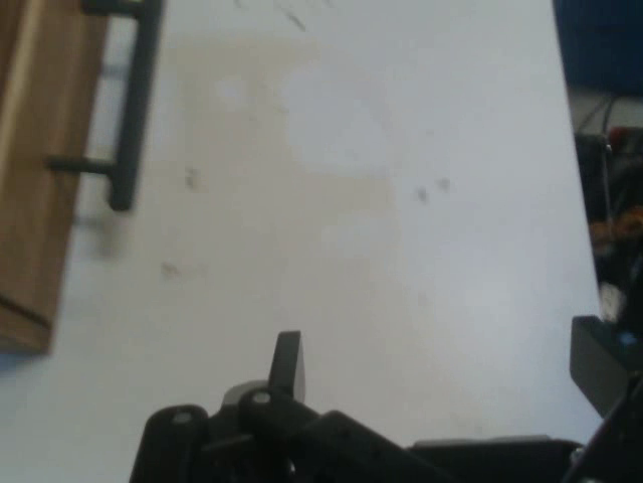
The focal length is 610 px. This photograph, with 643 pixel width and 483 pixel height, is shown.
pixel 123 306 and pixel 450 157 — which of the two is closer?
pixel 123 306

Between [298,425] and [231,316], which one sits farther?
[231,316]

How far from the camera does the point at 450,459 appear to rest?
0.11 meters

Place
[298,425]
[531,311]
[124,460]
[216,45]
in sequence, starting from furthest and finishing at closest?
[216,45]
[531,311]
[124,460]
[298,425]

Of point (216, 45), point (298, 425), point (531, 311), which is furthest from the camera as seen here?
point (216, 45)

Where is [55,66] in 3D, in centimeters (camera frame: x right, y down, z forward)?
(-17.5, -11.4, 40.2)

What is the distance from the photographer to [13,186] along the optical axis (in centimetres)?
35.6

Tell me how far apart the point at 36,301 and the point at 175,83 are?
202 millimetres

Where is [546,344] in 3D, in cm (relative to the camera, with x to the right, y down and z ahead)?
(16.1, 7.5, 43.9)

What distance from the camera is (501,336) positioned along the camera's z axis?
17.32 inches

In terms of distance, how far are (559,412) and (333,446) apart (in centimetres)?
37.0

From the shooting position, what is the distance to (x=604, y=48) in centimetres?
115.0

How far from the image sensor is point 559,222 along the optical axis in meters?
0.47

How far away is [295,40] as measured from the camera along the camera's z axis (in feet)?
1.67

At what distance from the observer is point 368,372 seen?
42.8 cm

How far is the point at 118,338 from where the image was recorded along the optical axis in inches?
16.78

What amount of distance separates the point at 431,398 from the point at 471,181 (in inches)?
6.70

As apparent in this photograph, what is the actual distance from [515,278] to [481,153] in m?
0.10

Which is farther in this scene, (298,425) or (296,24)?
(296,24)

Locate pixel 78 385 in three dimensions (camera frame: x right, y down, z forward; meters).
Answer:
(-0.165, 0.098, 0.415)

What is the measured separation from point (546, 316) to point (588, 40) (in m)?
0.89

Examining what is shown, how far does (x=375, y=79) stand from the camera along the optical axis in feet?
1.65

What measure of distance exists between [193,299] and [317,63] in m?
0.22
